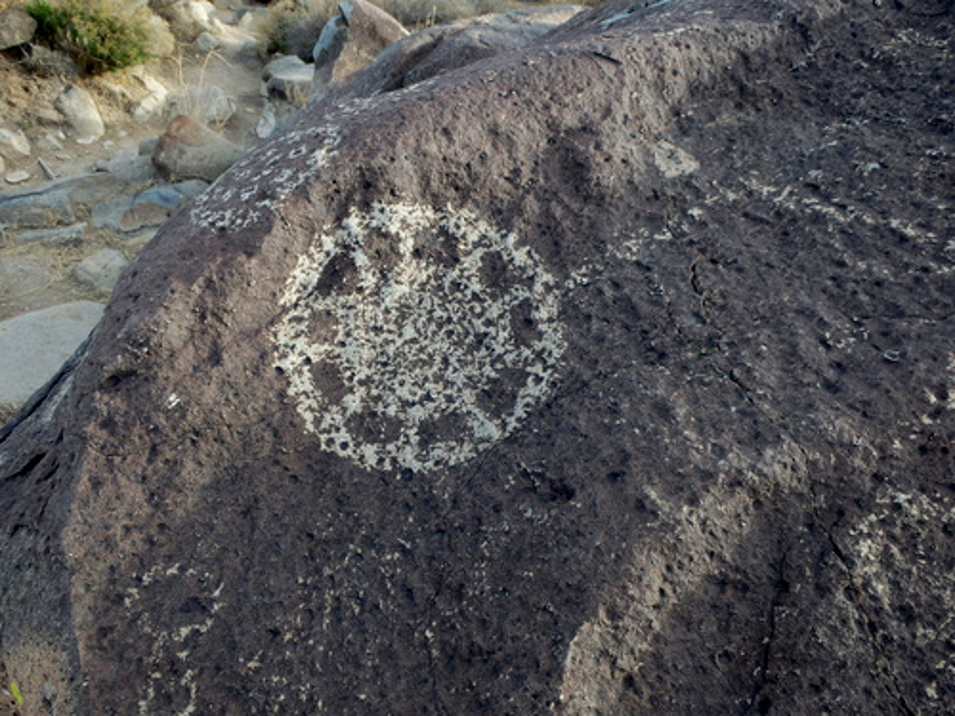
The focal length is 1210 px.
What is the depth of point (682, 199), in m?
2.522
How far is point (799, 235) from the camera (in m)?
2.448
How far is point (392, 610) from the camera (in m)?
2.245
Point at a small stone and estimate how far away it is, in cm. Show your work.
Position in the image: (193, 151)
Endpoints: (155, 149), (241, 155)
Size in the image = √((241 − 155)² + (155 − 149)²) = 86 px
Actual size ≈ 35.0 cm
Distance from the camera = focal length × actual size ÷ size in the image = 1210 × 35.0 ÷ 86 = 492.4 cm
